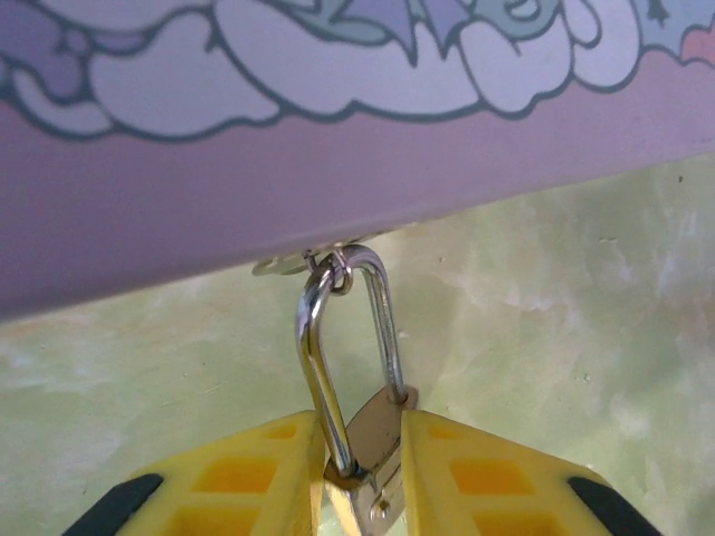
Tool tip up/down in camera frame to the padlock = Down
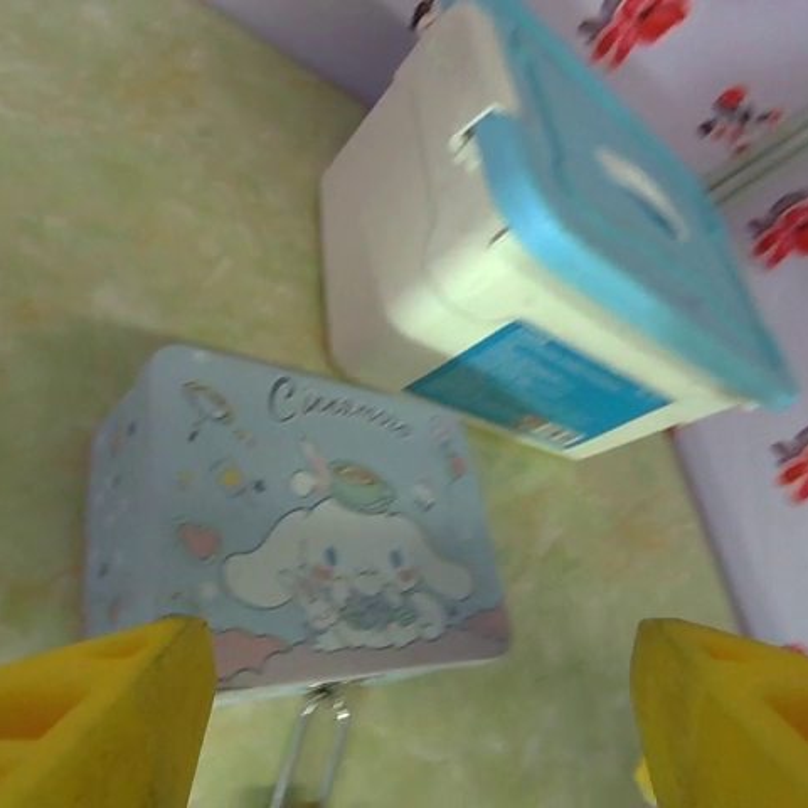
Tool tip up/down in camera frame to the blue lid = Up
